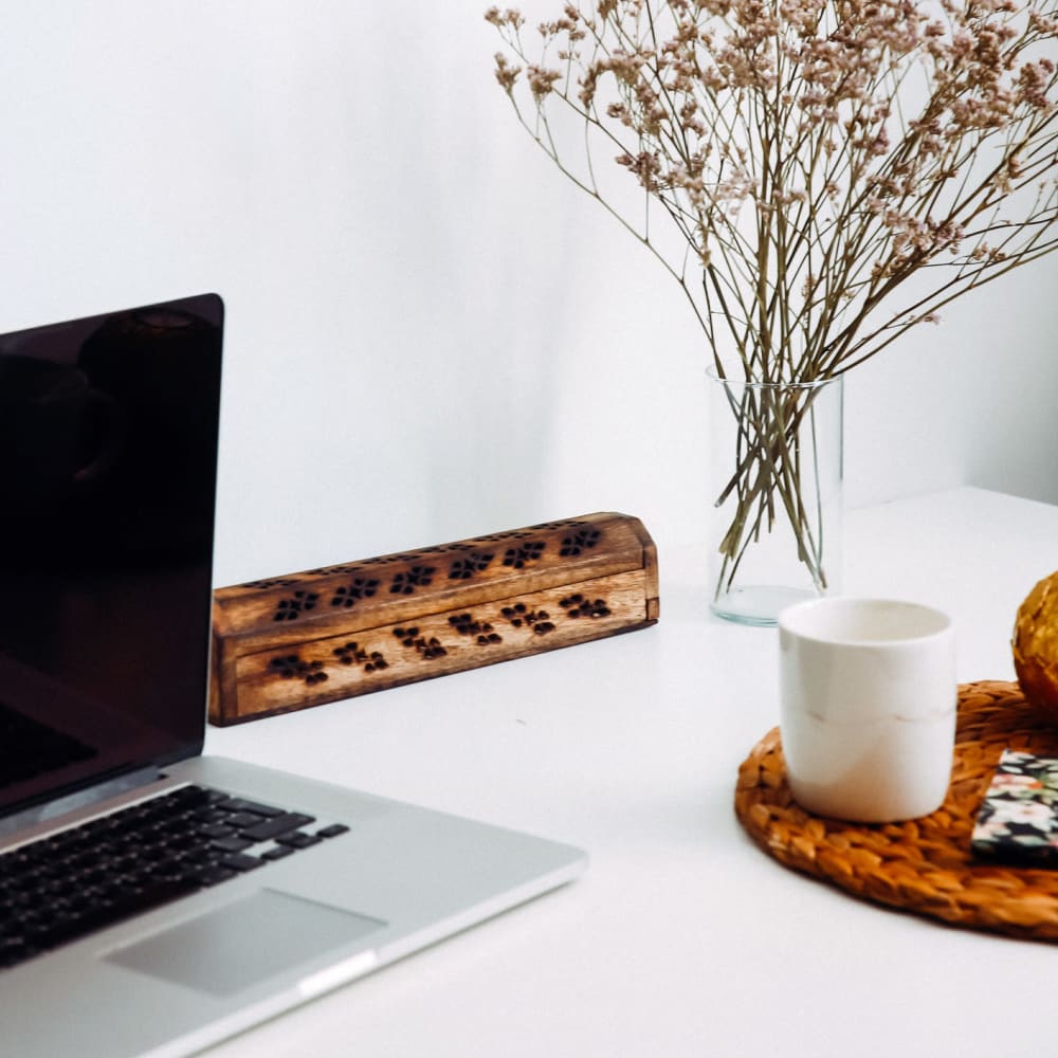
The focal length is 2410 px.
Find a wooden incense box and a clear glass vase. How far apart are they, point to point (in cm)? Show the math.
Wooden incense box: pixel (425, 615), depth: about 131.7 cm
Clear glass vase: pixel (773, 494), depth: about 139.5 cm
Difference across the image: about 20.9 cm
Depth difference = 139.5 - 131.7 = 7.8 cm
Distance = sqrt(difference across the image^2 + depth difference^2) = sqrt(20.9^2 + 7.8^2) = 22.3 cm
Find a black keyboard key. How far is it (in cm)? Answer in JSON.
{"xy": [276, 826], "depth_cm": 106.9}
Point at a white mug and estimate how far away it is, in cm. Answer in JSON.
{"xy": [868, 707], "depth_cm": 103.7}
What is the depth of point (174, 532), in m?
1.14
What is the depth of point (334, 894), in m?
1.00
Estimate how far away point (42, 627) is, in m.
1.08
